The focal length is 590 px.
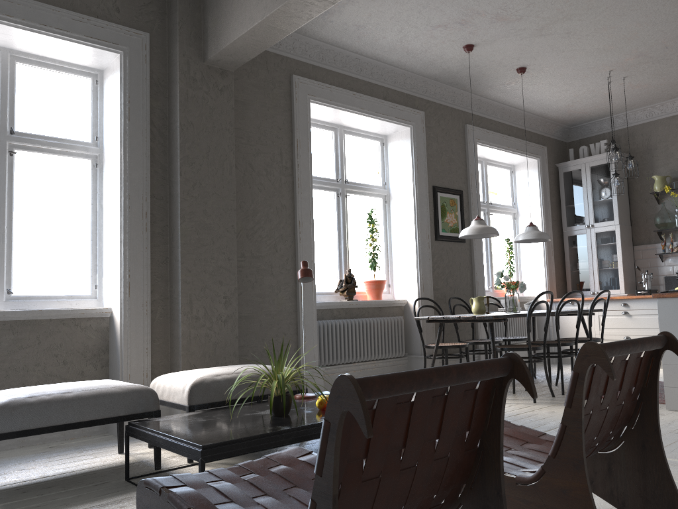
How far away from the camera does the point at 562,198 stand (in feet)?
27.0

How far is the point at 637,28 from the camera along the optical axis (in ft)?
17.8

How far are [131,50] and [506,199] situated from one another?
11.3 metres

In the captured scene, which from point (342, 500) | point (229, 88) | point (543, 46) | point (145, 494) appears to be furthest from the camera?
point (543, 46)

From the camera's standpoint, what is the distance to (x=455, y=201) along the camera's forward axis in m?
6.77

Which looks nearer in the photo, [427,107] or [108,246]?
[108,246]

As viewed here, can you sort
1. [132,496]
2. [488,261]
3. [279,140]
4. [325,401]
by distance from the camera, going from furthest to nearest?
1. [488,261]
2. [279,140]
3. [325,401]
4. [132,496]

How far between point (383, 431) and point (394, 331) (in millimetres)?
5040

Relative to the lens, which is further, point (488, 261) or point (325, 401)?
point (488, 261)

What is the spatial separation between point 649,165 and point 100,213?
6698mm

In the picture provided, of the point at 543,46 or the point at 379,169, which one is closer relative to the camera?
the point at 543,46

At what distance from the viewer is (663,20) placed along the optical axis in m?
5.28

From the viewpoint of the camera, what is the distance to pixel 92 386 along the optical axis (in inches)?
121

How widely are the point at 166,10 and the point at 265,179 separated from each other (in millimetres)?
1526

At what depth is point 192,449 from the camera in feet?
7.98

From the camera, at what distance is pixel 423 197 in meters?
6.38

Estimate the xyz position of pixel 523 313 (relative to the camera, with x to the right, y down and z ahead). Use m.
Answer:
(1.46, 0.54, 5.38)

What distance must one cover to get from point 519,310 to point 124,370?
3428 millimetres

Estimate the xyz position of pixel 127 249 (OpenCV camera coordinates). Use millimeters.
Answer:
(-1704, -36, 4220)

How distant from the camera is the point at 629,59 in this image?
6.13 m

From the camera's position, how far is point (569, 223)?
26.8 feet

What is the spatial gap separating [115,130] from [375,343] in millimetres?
3098

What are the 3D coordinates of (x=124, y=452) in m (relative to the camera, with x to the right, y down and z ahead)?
(-1.48, 1.22, 3.61)
